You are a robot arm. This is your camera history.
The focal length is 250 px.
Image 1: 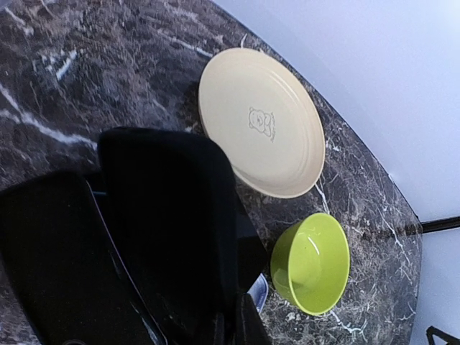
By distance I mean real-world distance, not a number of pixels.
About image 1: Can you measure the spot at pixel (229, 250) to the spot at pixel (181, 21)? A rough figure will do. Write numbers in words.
Thirty-two centimetres
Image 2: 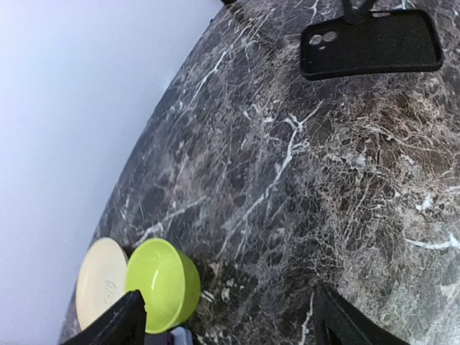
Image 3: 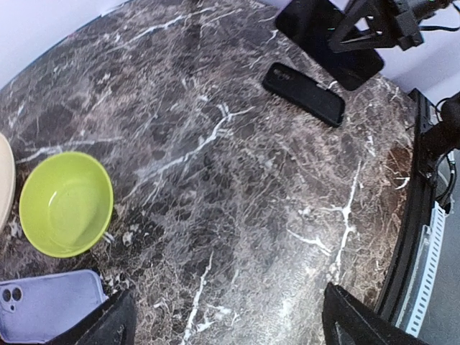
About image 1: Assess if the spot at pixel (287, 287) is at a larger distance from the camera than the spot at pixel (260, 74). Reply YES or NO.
NO
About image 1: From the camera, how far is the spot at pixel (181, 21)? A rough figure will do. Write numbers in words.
Twenty-nine centimetres
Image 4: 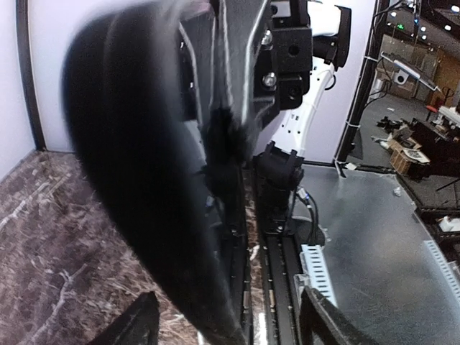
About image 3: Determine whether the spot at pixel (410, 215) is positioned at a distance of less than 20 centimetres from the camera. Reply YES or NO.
NO
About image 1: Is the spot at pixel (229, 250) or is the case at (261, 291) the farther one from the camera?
The case at (261, 291)
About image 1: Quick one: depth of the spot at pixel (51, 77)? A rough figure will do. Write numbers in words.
Nineteen centimetres
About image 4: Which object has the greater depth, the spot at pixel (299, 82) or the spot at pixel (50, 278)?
The spot at pixel (50, 278)
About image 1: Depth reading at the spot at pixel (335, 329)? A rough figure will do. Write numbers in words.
Thirty centimetres
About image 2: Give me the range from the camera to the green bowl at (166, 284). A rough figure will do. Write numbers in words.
Twenty-nine centimetres
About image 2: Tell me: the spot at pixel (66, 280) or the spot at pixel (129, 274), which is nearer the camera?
The spot at pixel (129, 274)
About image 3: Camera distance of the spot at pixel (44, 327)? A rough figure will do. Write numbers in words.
Nineteen centimetres
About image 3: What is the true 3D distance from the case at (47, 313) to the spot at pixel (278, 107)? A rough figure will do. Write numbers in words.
Forty-three centimetres
